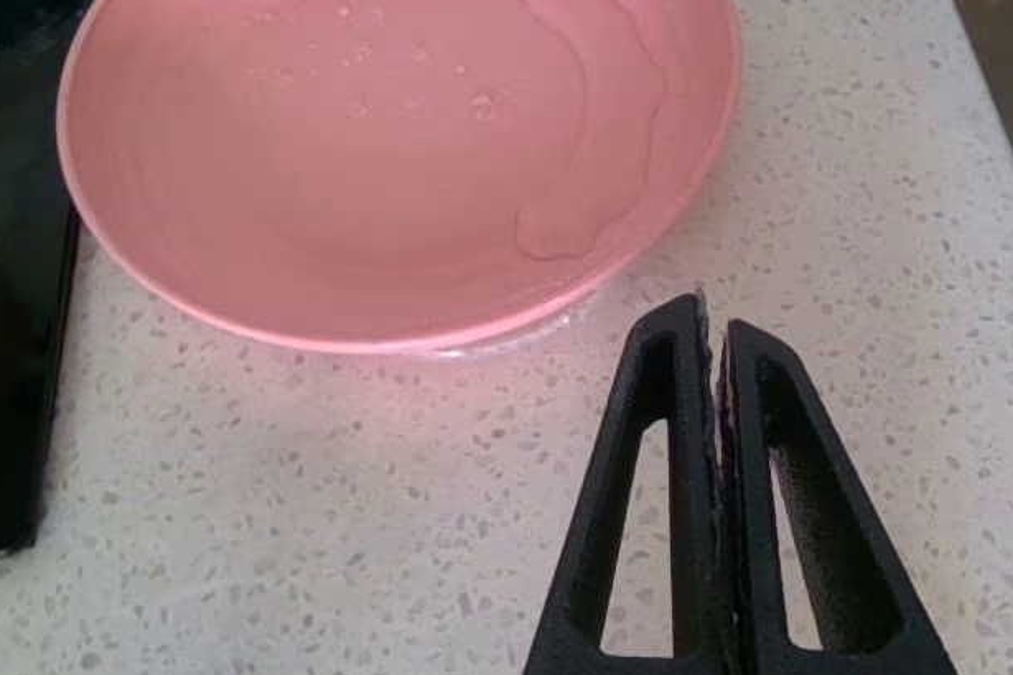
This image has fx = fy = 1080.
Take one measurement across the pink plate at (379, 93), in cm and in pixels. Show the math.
True size ~ 19.0 cm
Opposite edges: (61, 93), (737, 93)
Apparent size = 737 - 61 = 676 px
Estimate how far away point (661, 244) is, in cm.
32.5
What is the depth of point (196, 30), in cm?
34.3
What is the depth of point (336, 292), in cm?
29.8
